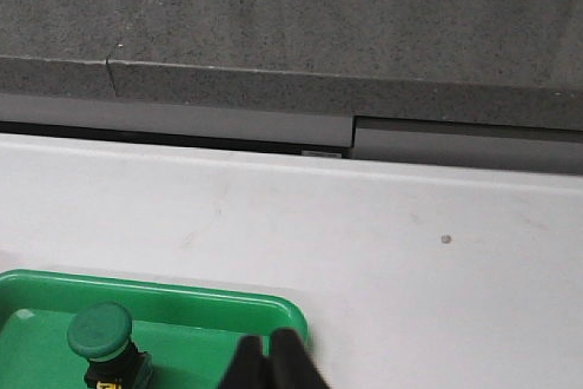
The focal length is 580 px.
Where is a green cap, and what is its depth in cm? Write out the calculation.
Location: (99, 329)
Edge pixels: (77, 354), (124, 308)
Apparent size = sqrt((124 - 77)^2 + (354 - 308)^2) = 66 px
Real size: about 3.8 cm
Distance = focal length * real size / apparent size = 580 * 3.8 / 66 = 33.4 cm
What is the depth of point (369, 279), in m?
0.464
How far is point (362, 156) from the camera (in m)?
0.572
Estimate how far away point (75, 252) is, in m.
0.497
